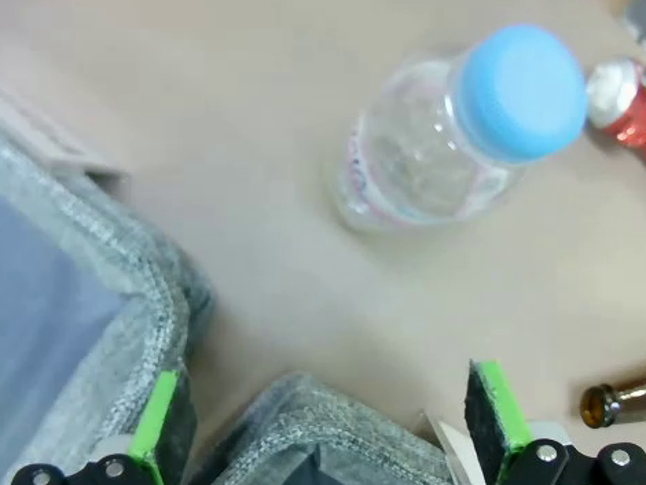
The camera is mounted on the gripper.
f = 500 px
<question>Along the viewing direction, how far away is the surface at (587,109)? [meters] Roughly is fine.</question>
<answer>0.28 m</answer>
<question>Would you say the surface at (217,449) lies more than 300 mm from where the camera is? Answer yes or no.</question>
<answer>No</answer>
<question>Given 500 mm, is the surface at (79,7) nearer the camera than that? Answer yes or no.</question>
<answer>Yes</answer>
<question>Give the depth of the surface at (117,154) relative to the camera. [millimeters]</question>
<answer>249 mm</answer>
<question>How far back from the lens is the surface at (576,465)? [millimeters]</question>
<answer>89 mm</answer>
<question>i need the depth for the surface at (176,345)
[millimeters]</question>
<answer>151 mm</answer>
